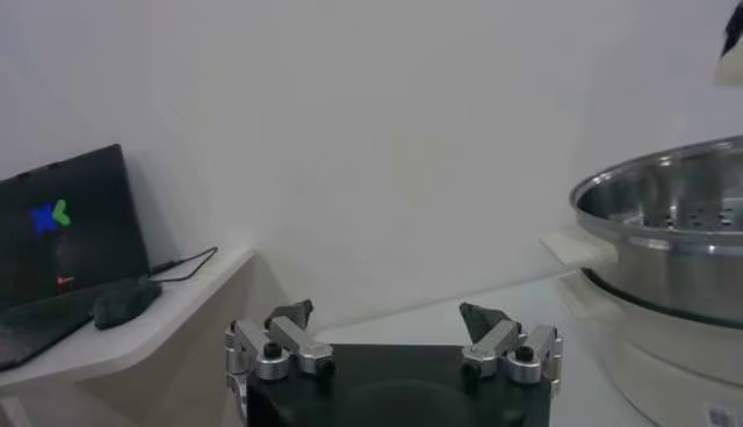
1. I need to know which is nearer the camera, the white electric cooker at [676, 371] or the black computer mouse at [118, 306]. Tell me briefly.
The white electric cooker, it seems.
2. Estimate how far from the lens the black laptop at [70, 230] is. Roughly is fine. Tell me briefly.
74 cm from the camera.
